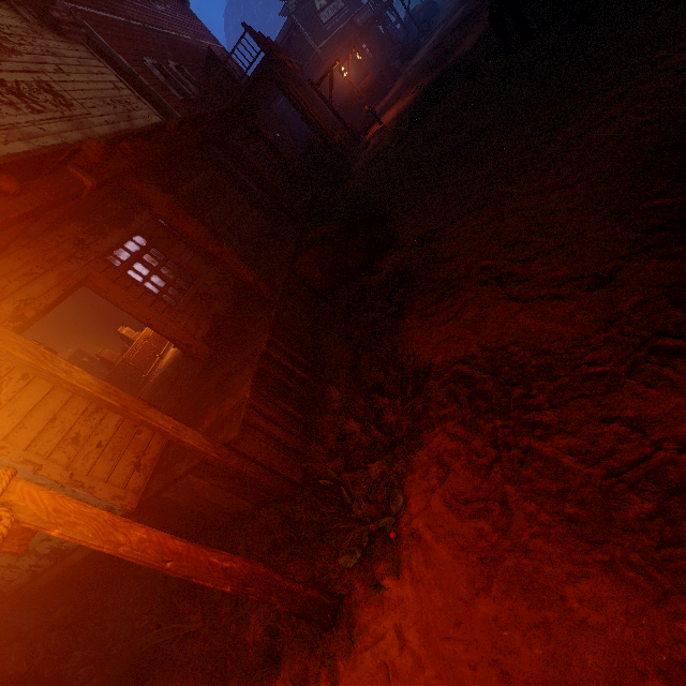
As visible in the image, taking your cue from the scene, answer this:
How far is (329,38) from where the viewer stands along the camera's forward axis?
2609 cm

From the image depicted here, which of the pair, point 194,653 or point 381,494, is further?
point 194,653

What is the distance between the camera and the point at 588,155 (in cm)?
371

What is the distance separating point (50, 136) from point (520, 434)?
8.98 m

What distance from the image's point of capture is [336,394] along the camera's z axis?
3.71m

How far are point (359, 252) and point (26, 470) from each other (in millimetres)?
5326

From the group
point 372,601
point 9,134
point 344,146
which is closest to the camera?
point 372,601

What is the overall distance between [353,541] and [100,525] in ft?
5.98

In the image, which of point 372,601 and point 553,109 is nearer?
point 372,601

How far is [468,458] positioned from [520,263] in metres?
2.05

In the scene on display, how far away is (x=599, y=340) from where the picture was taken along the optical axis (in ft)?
7.82

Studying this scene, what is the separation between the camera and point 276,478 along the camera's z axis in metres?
3.49

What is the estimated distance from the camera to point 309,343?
17.8 feet

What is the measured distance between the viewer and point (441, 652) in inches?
76.3

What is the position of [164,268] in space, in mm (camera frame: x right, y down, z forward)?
(-6736, -2812, 12945)

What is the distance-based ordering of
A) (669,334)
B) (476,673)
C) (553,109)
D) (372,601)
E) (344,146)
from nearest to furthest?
(476,673) < (669,334) < (372,601) < (553,109) < (344,146)

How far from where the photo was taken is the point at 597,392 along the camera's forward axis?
219cm

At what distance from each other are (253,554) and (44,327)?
43.5 ft

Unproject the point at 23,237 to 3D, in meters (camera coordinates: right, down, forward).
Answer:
(-4.57, -1.51, 4.89)

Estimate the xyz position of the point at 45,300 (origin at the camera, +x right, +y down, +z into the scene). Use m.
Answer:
(-3.91, -0.56, 4.51)

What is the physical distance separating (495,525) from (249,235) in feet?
32.3

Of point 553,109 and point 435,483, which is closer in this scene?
point 435,483

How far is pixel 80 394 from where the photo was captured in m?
2.65
